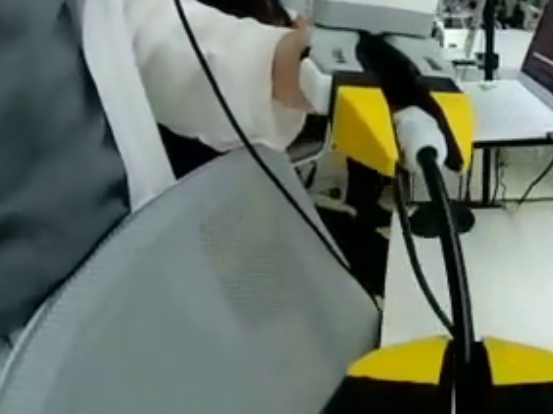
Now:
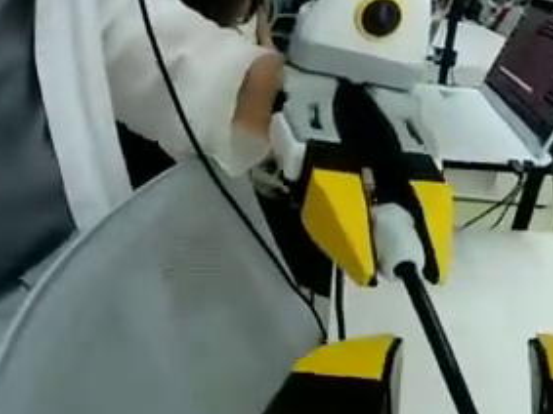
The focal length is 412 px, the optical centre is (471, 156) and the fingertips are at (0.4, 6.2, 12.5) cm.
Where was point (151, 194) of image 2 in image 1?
[199, 178]
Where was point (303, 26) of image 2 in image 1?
out of view
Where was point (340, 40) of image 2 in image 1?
out of view
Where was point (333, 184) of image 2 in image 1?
[358, 97]
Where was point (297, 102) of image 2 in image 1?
[322, 49]
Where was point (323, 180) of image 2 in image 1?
[349, 94]
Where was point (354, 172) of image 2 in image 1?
[377, 87]
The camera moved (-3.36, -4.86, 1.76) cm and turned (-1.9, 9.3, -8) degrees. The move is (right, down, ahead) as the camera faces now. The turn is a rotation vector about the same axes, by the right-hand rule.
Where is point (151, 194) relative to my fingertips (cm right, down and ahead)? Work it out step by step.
Same point in image 1: (199, 178)
Lens distortion: too large to triangulate
Estimated depth ≈ 21.4 cm
Right of the camera ≈ -21.5 cm
Down from the camera ≈ 2.6 cm
From the fingertips = (right, down, depth) - fingertips = (-21.5, 2.6, 21.4) - (0.4, 6.2, 12.5) = (-21.9, -3.6, 8.9) cm
Between the fingers? no
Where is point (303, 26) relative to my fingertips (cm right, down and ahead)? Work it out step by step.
Same point in image 1: out of view, so can't triangulate
Estimated depth ≈ 20.1 cm
Right of the camera ≈ -9.0 cm
Down from the camera ≈ -7.0 cm
From the fingertips = (right, down, depth) - fingertips = (-9.0, -7.0, 20.1) - (0.4, 6.2, 12.5) = (-9.4, -13.2, 7.6) cm
Between the fingers? no
